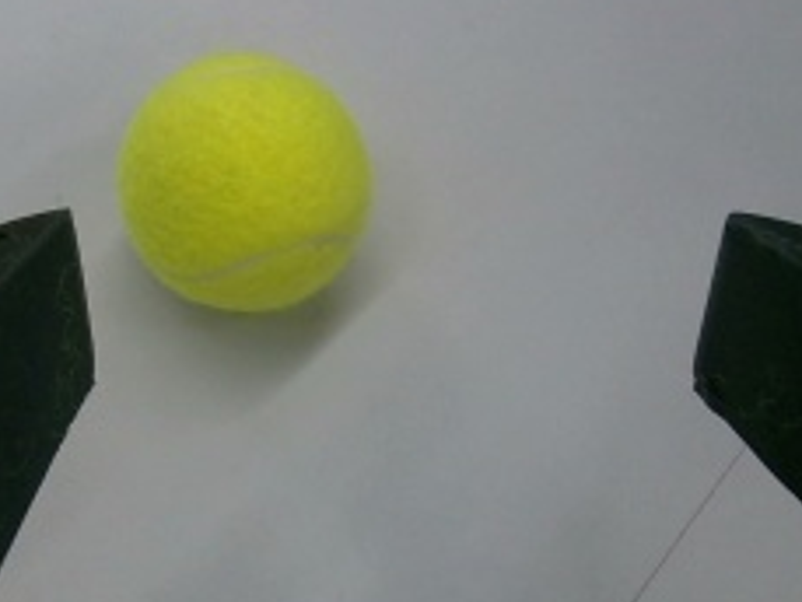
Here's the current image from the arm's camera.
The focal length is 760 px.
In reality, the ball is 6.1 centimetres wide.
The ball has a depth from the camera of 17.2 centimetres.
